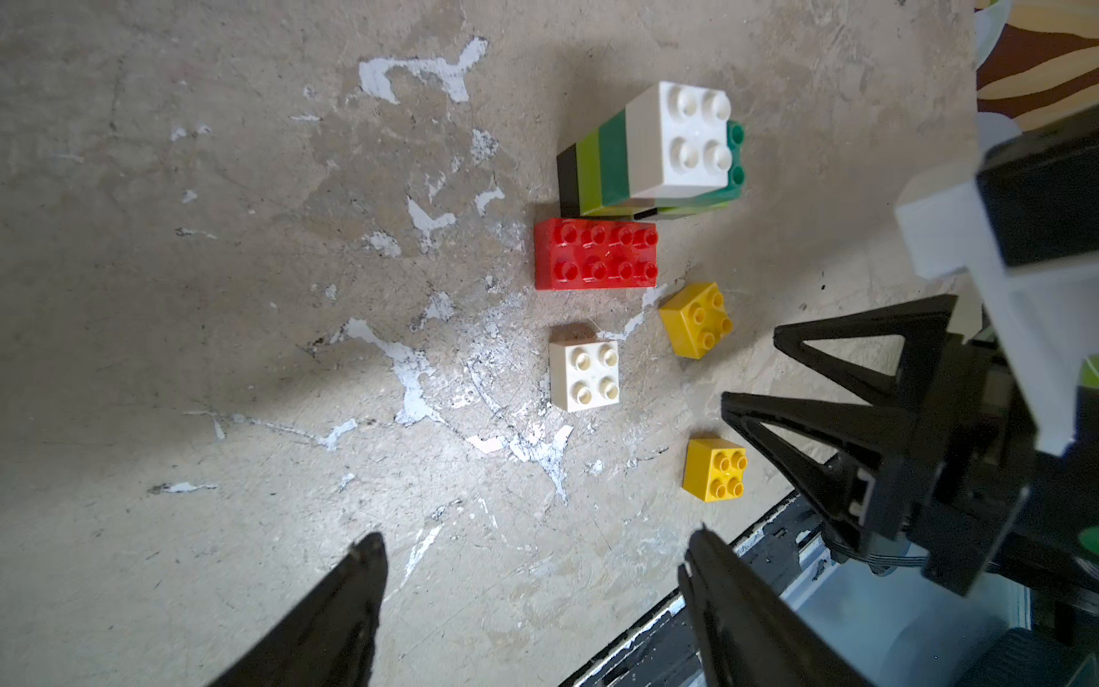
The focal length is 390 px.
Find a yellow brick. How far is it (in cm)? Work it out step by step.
Location: (715, 456)
Edges: (685, 466), (742, 474)
Size in the image = √((742 - 685)² + (474 - 466)²) = 58 px
Physical size ≈ 3.7 cm
Depth = focal length · physical size / size in the image = 390 · 3.7 / 58 = 24.9 cm
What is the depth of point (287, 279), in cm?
15.4
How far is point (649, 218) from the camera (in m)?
0.223
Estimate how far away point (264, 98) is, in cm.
14.6
